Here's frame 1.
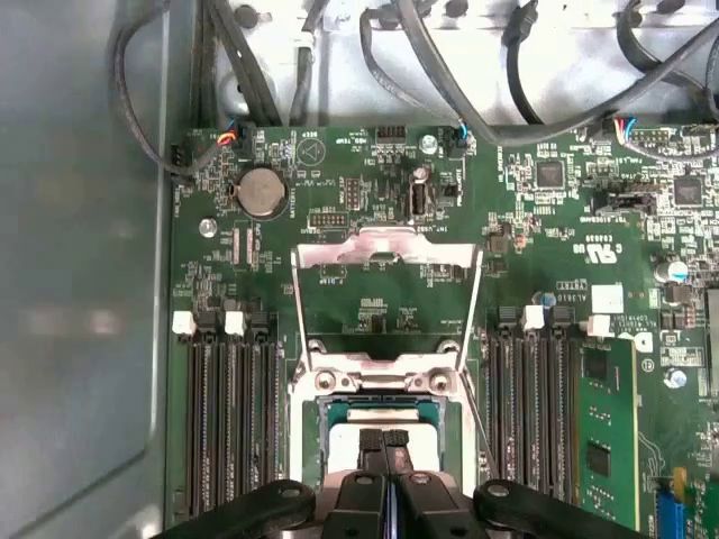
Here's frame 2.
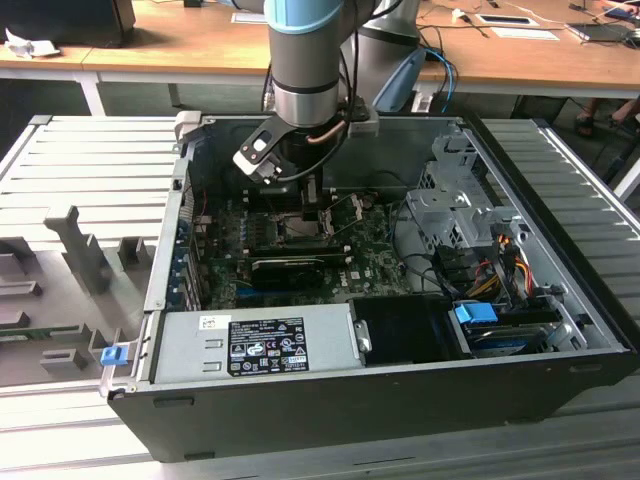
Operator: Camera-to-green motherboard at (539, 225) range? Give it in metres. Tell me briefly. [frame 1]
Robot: About 0.187 metres.
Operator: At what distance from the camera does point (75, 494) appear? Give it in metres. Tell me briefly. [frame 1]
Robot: Roughly 0.132 metres.
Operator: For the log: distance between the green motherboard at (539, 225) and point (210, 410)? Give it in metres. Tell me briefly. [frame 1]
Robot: It's about 0.158 metres.
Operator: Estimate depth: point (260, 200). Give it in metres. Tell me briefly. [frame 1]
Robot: Roughly 0.185 metres.
